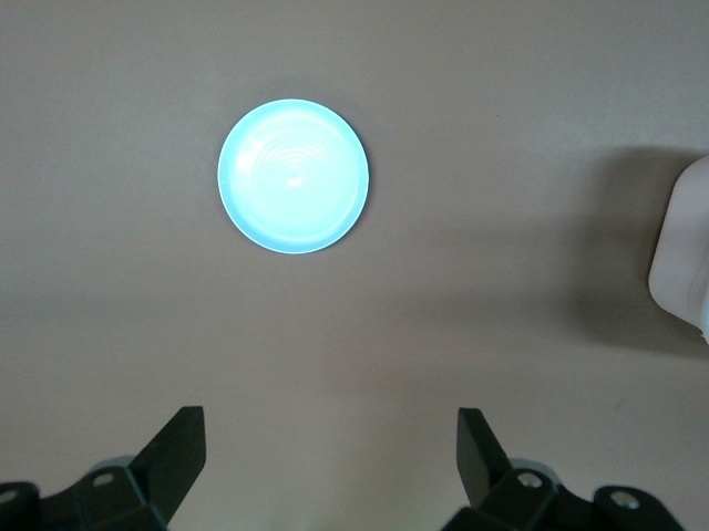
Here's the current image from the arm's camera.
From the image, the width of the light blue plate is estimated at eighteen centimetres.
